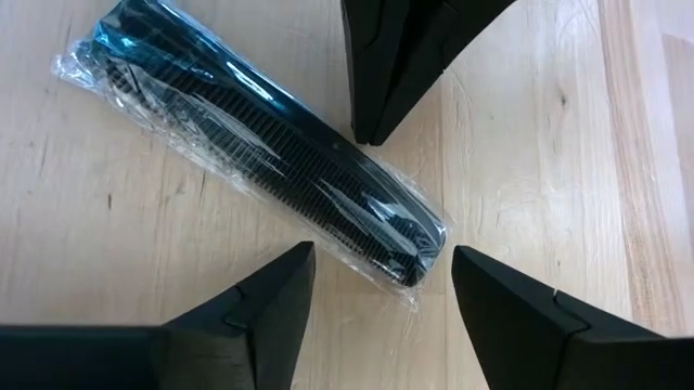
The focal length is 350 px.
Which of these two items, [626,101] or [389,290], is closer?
[389,290]

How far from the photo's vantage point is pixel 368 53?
0.279 ft

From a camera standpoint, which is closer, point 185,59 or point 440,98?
point 185,59

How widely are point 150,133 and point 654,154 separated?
0.208m

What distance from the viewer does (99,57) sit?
0.091 meters

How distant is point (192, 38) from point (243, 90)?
0.065 ft

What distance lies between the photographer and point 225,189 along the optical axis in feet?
0.325

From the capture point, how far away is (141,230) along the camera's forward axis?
9.1 centimetres

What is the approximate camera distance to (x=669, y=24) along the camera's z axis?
182 mm

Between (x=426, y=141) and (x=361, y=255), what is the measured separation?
47 millimetres

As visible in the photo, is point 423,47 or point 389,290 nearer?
point 423,47

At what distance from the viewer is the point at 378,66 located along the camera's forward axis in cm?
8.8

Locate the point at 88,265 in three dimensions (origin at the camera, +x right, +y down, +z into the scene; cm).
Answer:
(-6.5, 1.7, 8.6)

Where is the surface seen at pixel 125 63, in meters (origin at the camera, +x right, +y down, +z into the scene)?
(-0.060, -0.036, 0.092)

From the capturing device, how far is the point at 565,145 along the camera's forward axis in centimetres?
14.4

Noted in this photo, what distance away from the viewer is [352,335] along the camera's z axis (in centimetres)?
10.4

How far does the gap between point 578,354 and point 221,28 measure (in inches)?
4.68
